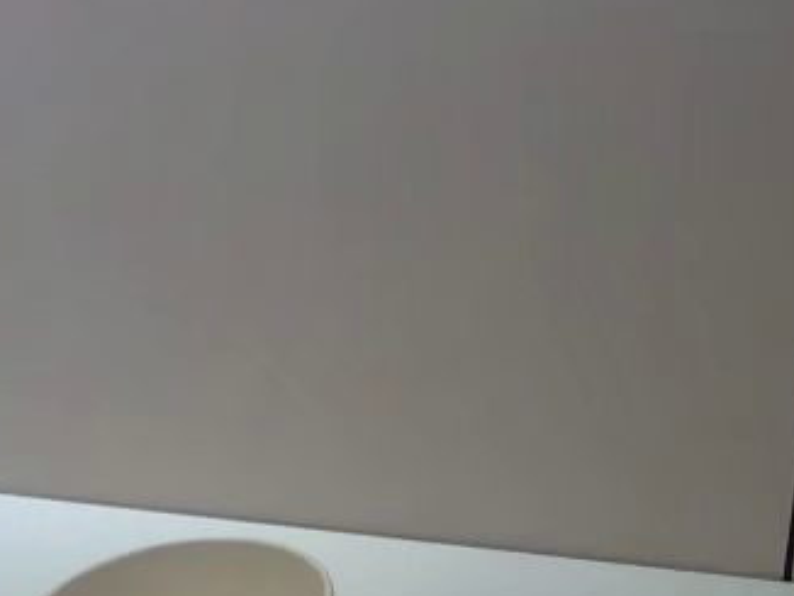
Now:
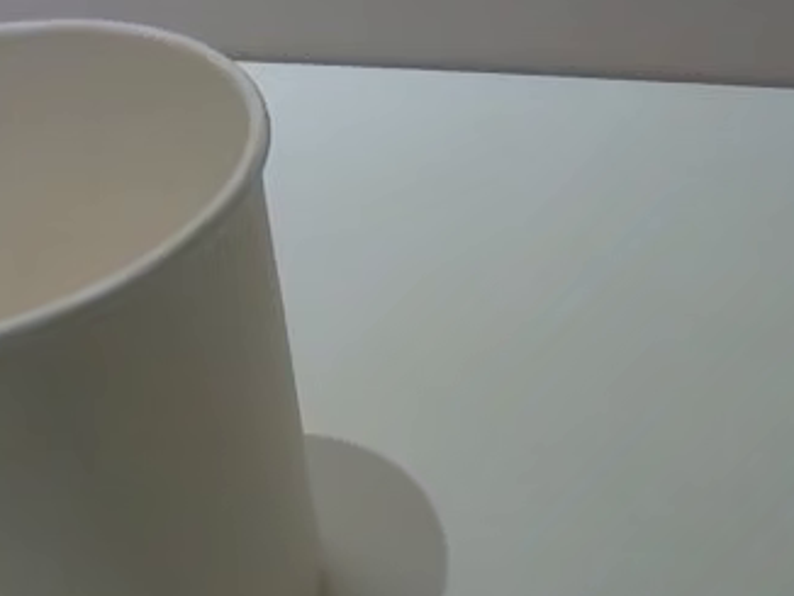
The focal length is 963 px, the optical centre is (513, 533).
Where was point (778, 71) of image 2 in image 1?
[679, 557]
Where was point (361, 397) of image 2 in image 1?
out of view
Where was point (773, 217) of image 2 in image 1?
out of view
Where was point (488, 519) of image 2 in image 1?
out of view
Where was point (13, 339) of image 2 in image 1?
out of view
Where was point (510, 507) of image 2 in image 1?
out of view
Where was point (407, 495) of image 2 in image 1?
out of view
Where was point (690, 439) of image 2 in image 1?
out of view
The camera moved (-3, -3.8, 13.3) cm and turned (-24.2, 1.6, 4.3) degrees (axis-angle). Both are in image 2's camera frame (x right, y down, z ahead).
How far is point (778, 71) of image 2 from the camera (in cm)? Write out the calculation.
Match in image 1: (679, 557)
Lens distortion: small
Without the rotation = (679, 557) rotated by (24.2, -1.6, -4.3) degrees = (649, 117)
Shift in x = 649 − 778 = -129 px
Pixels from centre = 649 − 513 = 136 px
Depth = (focal length × move right − pixels from centre × move ahead) / shift = (963 × (-3) − 136 × 13.3) / (-129) = (-2889 − 1808.8) / (-129) = -4697.8 / (-129) = 36.4 cm
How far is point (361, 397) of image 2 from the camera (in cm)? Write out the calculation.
Match in image 1: out of view, so can't triangulate
Depth by eye ≈ 26.6 cm
